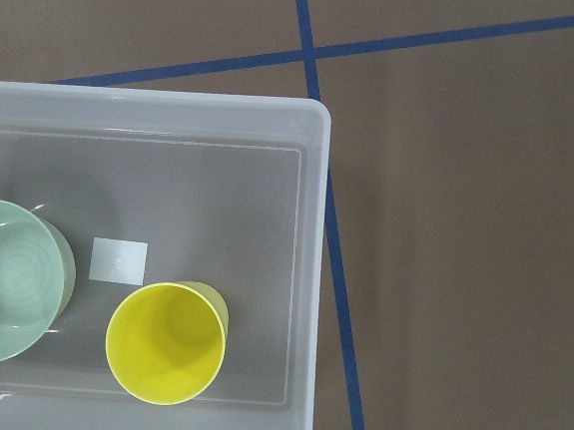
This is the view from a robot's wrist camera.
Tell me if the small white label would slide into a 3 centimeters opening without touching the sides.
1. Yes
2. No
2

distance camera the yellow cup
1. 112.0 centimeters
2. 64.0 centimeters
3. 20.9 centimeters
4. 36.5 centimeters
4

